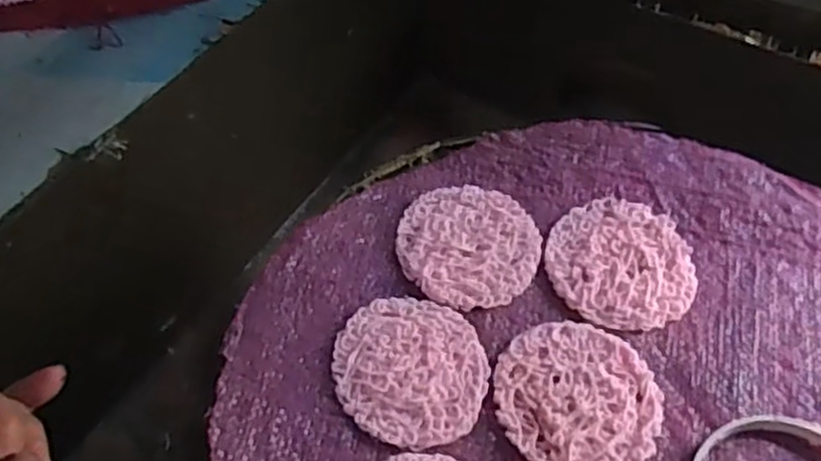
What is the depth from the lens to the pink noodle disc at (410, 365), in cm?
38.7
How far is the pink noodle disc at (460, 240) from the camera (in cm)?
43.2
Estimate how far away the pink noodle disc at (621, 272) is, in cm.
41.5
